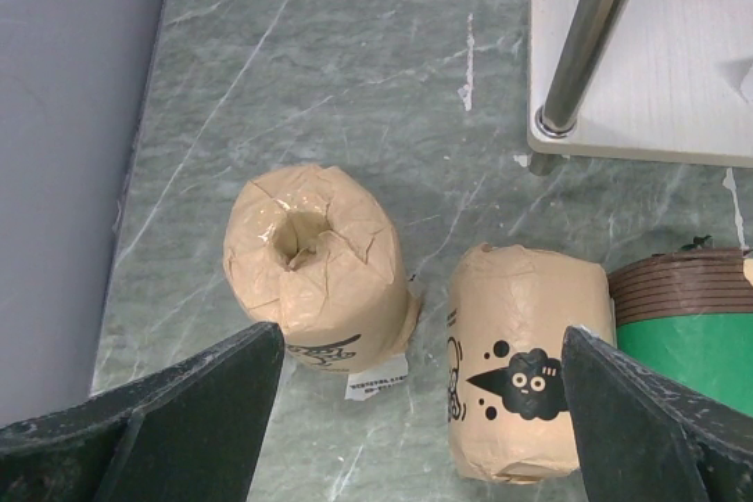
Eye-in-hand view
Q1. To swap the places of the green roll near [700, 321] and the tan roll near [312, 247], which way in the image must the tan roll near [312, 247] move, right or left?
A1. right

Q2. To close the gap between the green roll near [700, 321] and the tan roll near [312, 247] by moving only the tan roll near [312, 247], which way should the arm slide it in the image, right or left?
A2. right

